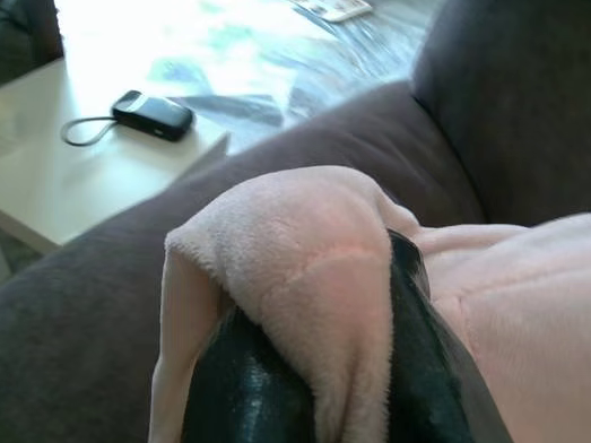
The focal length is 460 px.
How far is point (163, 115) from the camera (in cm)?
73.5
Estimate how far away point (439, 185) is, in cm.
47.6
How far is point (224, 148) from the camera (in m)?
0.796
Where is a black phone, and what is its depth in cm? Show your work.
Location: (158, 116)
Opposite edges: (115, 102), (190, 127)
Span in pixels = √((190 − 115)² + (127 − 102)²) = 79 px
Physical span ≈ 12.4 cm
Distance = focal length × physical span / span in pixels = 460 × 12.4 / 79 = 72.2 cm
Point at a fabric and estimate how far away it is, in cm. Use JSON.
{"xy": [527, 76], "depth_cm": 45.0}
